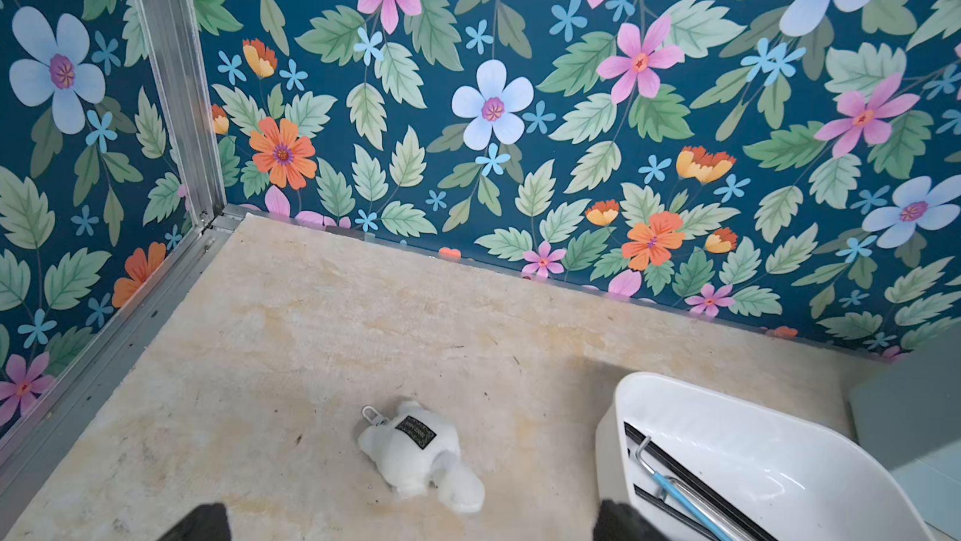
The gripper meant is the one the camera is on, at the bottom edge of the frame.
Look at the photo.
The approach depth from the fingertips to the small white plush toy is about sixteen centimetres.
